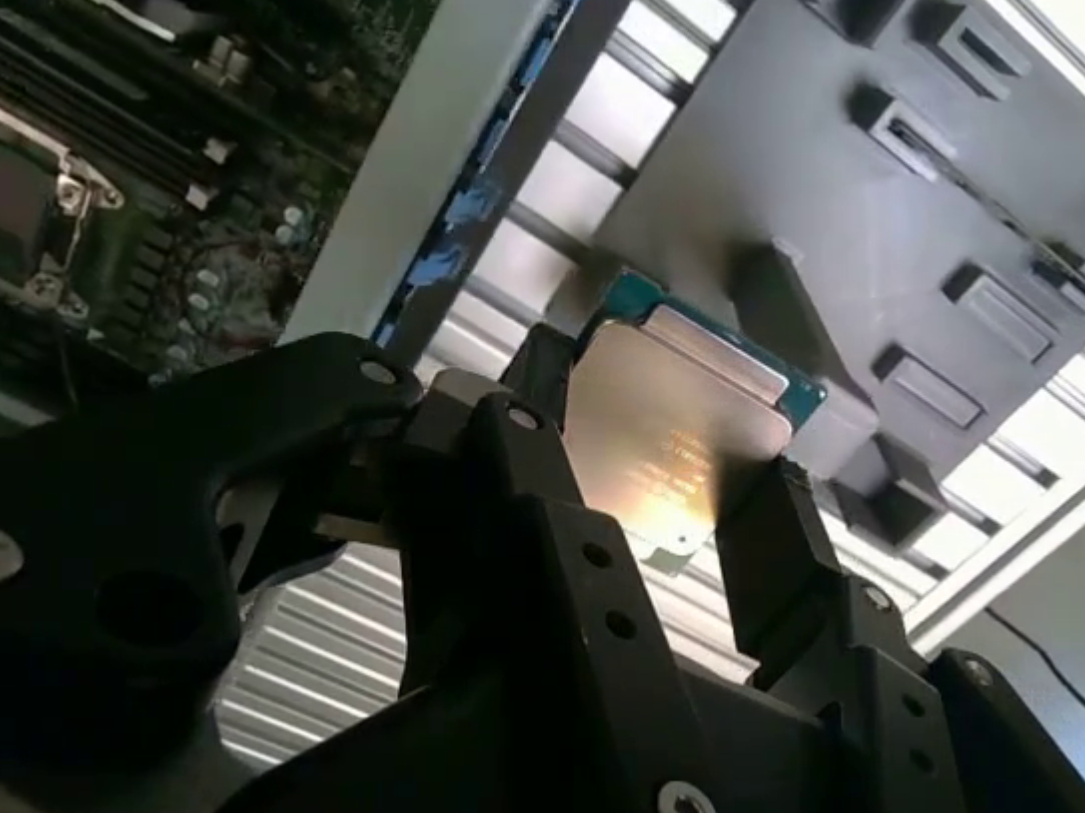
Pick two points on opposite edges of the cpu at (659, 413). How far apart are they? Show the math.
True span ≈ 3.9 cm
Edges: (596, 492), (726, 330)
Apparent span = √((726 − 596)² + (492 − 330)²) = 208 px
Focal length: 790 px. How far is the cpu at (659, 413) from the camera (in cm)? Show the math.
Distance = focal length × true span / apparent span = 790 × 3.9 / 208 = 14.8 cm
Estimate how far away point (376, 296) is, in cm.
18.2
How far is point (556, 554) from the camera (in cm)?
8.3
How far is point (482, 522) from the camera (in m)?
0.095
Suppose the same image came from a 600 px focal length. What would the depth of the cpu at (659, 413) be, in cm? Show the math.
Distance = focal length × true span / apparent span = 600 × 3.9 / 208 = 11.2 cm
